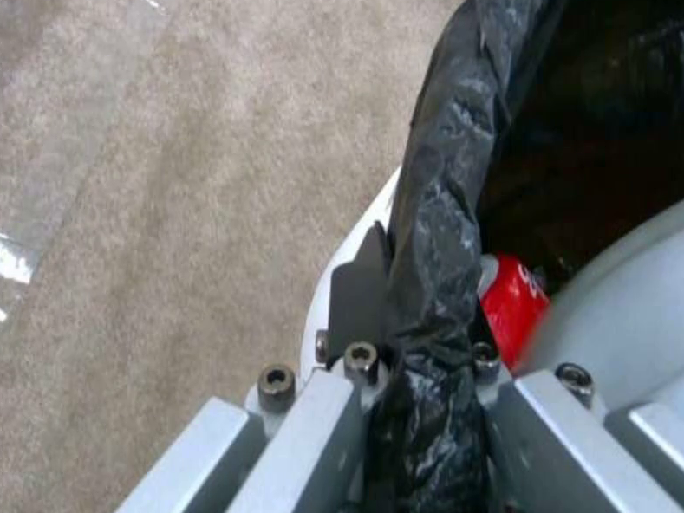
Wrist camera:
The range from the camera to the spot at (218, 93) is 559mm.
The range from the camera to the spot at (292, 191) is 539mm.
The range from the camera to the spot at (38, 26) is 508mm.
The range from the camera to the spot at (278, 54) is 620mm.
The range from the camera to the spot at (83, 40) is 521mm.
